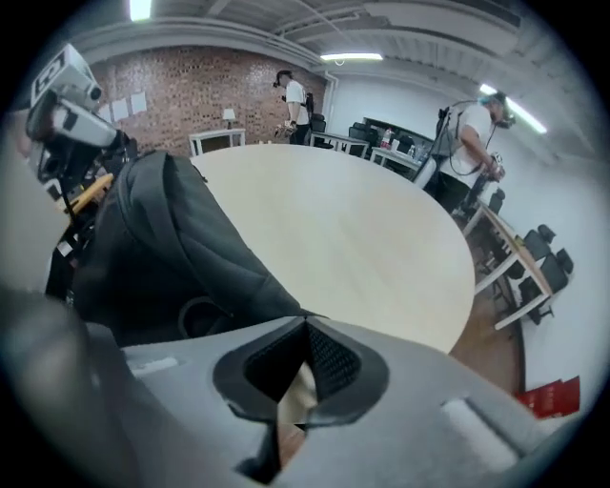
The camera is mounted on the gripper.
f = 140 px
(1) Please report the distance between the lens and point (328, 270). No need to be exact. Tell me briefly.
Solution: 16 cm from the camera.
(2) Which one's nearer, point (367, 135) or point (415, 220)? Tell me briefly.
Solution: Point (415, 220), by the look of it.
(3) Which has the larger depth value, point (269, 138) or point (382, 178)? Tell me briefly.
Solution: Point (269, 138) is the more distant one.
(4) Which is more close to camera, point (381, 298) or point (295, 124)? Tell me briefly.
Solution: Going with point (381, 298).
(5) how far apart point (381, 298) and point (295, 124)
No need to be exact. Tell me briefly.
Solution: Approximately 205 cm.
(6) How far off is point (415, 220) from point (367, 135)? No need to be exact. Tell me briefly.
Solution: 433 cm or so.
